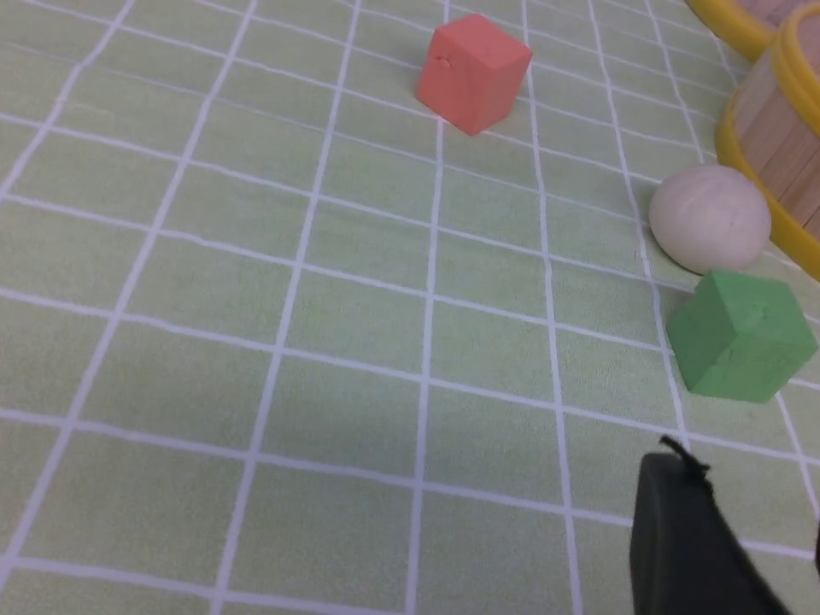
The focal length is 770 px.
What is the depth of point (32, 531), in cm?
18.7
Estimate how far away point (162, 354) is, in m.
0.231
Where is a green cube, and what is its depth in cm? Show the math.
Location: (743, 342)
Opposite edges: (687, 387), (788, 287)
Size in the image = sqrt((788 - 687)^2 + (387 - 287)^2) = 142 px
Physical size ≈ 5.4 cm
Distance from the camera = focal length * physical size / size in the image = 770 * 5.4 / 142 = 29.3 cm
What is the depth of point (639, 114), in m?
0.424
